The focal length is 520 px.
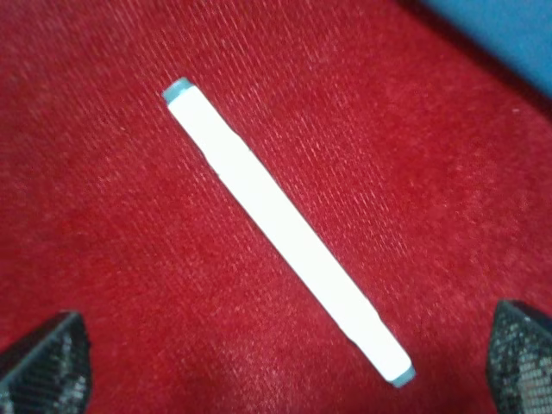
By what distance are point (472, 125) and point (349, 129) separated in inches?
2.01

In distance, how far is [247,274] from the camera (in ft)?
0.725

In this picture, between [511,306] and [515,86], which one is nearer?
[511,306]

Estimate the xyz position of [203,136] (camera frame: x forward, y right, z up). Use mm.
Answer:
(196, -26, 28)

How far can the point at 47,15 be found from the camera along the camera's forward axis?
20.0cm

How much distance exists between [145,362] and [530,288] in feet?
0.562

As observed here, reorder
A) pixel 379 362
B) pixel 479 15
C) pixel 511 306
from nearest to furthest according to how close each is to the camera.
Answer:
pixel 511 306
pixel 479 15
pixel 379 362

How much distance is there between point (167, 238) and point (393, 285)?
0.324ft

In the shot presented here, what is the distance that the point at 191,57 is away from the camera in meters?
0.205

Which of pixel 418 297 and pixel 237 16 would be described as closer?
pixel 237 16

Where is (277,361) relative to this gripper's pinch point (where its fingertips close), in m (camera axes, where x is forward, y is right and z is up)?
(0.109, -0.003, -0.036)

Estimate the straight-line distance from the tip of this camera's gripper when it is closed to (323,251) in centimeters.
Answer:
9.3

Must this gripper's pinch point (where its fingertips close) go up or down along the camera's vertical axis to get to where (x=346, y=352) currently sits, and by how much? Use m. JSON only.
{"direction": "down", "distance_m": 0.032}

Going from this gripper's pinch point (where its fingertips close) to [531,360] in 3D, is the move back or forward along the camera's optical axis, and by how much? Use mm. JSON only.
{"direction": "back", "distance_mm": 17}

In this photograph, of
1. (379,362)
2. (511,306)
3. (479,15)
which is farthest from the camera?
(379,362)

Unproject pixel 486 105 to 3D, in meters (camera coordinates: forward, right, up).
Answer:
(0.215, 0.087, 0.043)

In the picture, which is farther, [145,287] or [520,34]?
[145,287]

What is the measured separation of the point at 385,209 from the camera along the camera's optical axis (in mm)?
219

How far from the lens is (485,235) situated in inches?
8.86

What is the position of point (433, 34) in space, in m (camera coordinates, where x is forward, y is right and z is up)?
(0.209, 0.063, 0.070)

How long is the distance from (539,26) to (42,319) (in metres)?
0.228

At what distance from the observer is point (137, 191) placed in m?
0.213

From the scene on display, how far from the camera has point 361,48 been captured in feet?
0.683

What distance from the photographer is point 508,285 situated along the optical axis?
0.754 ft

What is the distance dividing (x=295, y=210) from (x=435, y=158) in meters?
0.063

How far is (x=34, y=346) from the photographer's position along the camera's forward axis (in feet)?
0.319

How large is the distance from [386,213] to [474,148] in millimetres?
45
